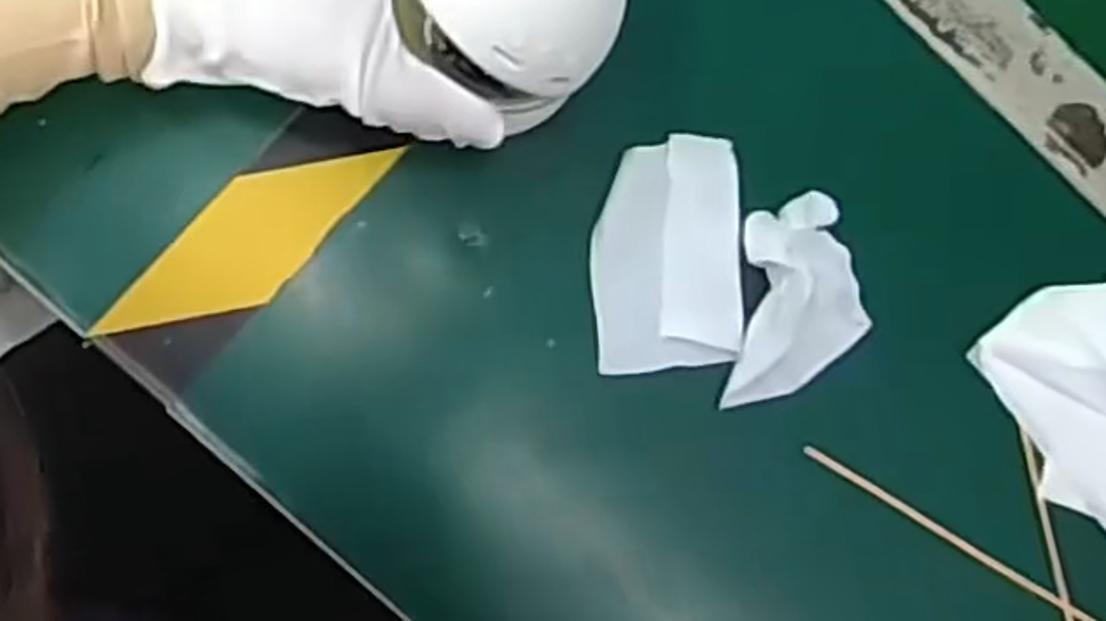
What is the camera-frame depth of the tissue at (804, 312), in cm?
39.1
